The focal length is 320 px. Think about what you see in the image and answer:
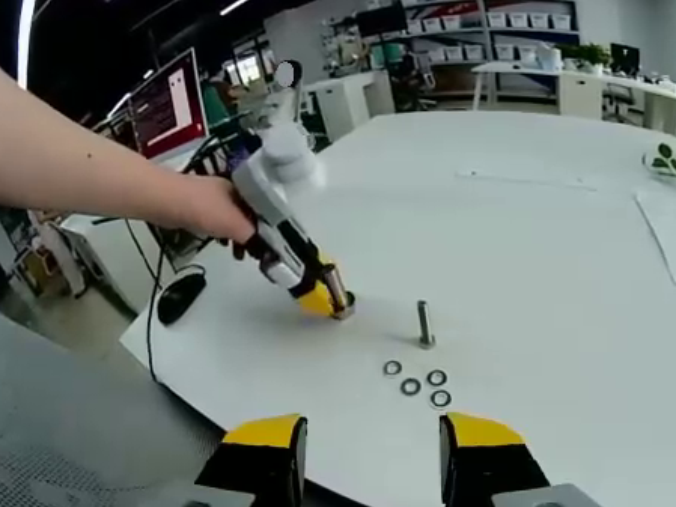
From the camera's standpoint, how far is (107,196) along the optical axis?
0.213m

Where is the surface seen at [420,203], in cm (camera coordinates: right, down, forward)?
(14.3, -8.8, 53.9)

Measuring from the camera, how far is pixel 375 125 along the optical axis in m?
1.086

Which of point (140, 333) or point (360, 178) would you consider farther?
point (360, 178)

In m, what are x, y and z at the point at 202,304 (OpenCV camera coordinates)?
(-0.222, 0.080, 0.482)

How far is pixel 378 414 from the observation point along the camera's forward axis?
10.22 inches

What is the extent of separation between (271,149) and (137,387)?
39.3cm

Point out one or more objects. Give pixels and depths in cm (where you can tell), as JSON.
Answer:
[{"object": "stud", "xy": [423, 324], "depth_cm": 29.0}, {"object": "grey mesh chair", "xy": [53, 491]}]

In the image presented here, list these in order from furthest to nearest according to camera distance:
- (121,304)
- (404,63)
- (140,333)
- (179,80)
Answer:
(404,63) → (121,304) → (179,80) → (140,333)

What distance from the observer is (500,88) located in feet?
13.879

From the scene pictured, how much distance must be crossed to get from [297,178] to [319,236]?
282 millimetres

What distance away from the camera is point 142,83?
71.4cm

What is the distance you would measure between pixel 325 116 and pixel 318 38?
91.99 inches

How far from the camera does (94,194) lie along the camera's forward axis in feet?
0.670

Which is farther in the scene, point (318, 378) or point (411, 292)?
point (411, 292)

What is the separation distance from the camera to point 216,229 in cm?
27.3

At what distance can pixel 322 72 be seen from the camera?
5027 millimetres

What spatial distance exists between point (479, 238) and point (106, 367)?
2.170 feet
